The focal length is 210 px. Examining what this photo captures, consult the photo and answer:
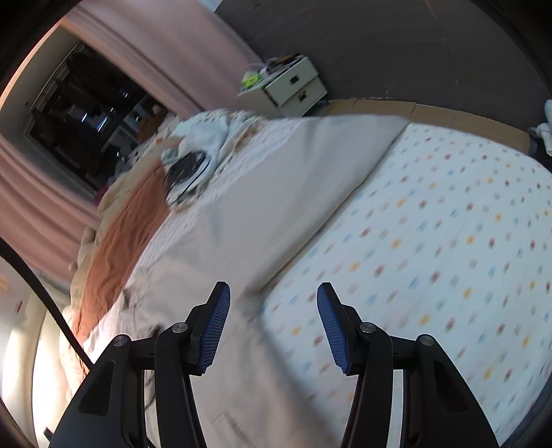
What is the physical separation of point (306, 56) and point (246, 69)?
16.91 inches

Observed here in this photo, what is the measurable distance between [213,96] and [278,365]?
1457 millimetres

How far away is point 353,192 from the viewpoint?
0.976ft

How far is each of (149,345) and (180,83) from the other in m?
1.445

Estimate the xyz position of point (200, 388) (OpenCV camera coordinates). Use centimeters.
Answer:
(-11.4, 24.5, 24.8)

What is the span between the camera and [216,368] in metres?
0.257

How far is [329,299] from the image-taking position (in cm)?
9.7

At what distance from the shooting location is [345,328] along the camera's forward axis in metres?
0.076

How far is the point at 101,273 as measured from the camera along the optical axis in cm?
70.8

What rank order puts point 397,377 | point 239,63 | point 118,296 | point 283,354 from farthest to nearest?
point 239,63
point 118,296
point 283,354
point 397,377

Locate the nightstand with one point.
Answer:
(293, 86)

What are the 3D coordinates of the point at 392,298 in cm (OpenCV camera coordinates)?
(12.2, 7.2, 19.1)

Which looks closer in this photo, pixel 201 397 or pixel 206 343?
pixel 206 343

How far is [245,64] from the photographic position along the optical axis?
116.4 cm

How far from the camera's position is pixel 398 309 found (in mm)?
181

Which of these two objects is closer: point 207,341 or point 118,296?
point 207,341

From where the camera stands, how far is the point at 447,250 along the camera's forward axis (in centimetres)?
17.6

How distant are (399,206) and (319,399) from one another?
0.244 metres
